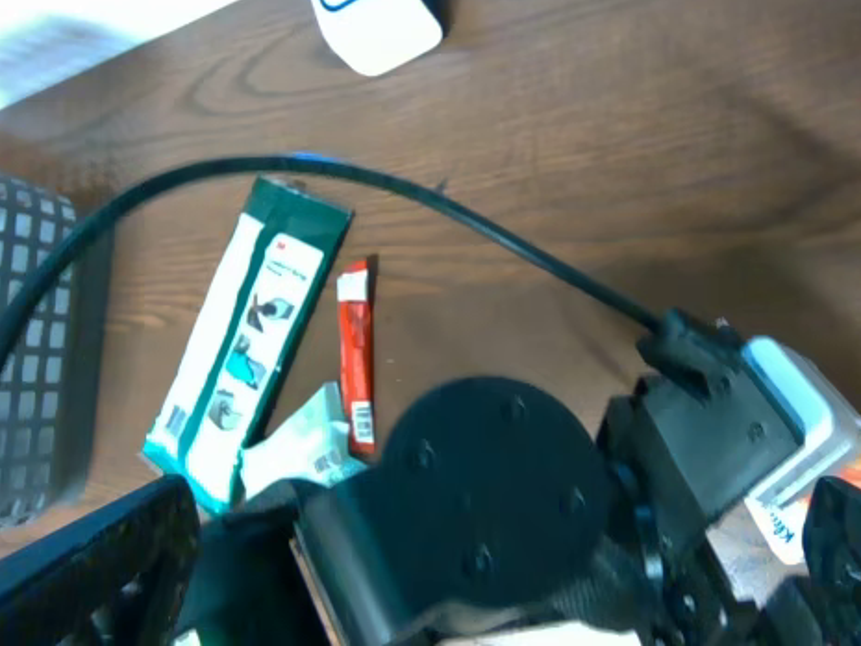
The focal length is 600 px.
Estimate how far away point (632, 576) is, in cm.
21.4
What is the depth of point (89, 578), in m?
0.07
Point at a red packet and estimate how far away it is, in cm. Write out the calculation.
Pixel: (354, 282)
Opposite edges: (353, 266), (360, 452)
Size in pixels = √((360 − 353)² + (452 − 266)²) = 186 px
Actual size ≈ 15.3 cm
Depth = focal length × actual size / size in pixels = 600 × 15.3 / 186 = 49.4 cm
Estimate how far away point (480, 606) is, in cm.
13.5
